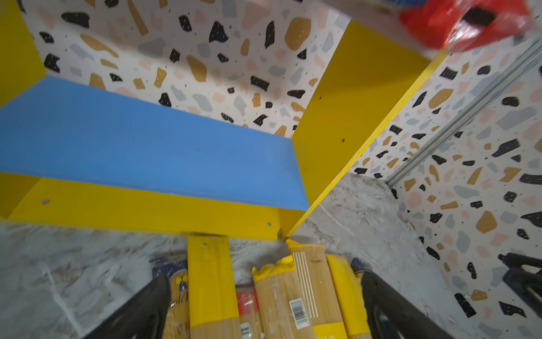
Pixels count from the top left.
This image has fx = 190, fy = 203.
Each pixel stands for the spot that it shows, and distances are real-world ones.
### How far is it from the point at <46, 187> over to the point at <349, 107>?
About 0.550 m

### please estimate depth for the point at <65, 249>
About 0.316 m

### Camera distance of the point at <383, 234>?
About 0.606 m

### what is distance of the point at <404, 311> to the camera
About 0.068 m

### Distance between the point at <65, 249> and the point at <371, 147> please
About 0.857 m

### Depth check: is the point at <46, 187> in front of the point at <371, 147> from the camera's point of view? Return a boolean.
True

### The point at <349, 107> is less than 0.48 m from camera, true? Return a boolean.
True

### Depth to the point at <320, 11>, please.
About 0.417 m

